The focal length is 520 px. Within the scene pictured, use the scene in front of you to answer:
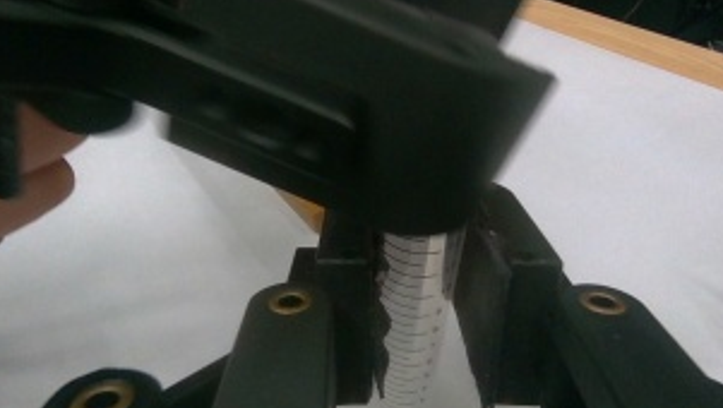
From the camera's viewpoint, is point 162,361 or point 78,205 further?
point 78,205

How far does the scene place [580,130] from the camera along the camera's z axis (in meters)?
0.341

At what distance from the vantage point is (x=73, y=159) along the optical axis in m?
0.365

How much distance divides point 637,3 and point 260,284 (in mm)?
1463

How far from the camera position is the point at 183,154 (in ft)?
1.178

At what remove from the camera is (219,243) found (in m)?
0.290

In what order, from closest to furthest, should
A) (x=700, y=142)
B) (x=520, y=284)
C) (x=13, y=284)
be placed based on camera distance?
1. (x=520, y=284)
2. (x=13, y=284)
3. (x=700, y=142)

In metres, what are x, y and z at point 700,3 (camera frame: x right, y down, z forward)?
(0.993, -0.589, 1.503)

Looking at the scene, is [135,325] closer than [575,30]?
Yes

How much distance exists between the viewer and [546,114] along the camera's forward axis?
358mm

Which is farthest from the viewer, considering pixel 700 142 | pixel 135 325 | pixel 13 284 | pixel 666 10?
pixel 666 10

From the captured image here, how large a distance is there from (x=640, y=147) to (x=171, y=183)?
29.6cm

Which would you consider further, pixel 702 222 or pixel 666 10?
pixel 666 10

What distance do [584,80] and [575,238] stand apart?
0.170 m

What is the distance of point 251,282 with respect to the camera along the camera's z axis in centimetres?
26.7

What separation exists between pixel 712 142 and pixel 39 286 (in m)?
0.398

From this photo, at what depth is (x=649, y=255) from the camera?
0.845 ft

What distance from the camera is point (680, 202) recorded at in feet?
0.927

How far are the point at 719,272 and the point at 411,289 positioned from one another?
8.54 inches

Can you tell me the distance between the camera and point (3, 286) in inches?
11.03

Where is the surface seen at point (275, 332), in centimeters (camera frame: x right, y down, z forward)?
(-1.2, 1.7, 7.0)

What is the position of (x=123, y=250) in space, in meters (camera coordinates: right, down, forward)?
(-0.133, 0.026, 0.293)
